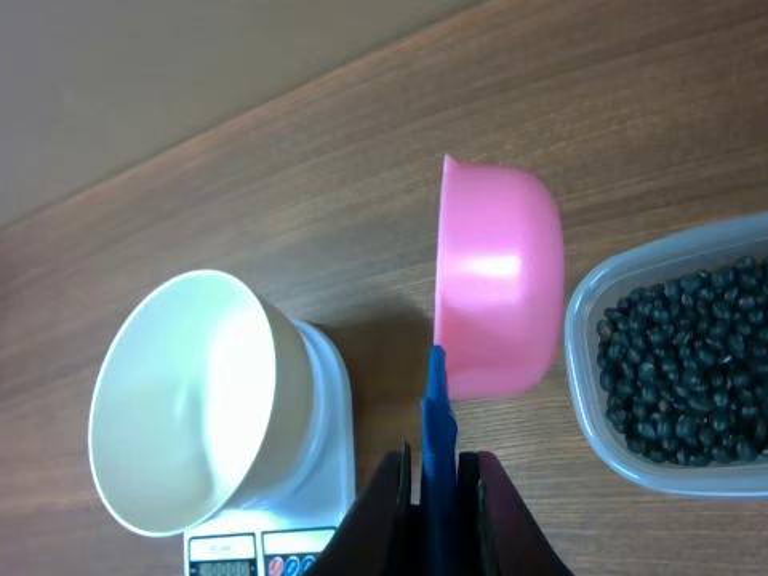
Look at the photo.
If the scale located at <264, 536> were pushed directly away from the centre of the photo, which way would it move in the image, left or right?
Answer: left
Does the part of the scale located at <264, 536> fall inside the right half of the frame?
Answer: no
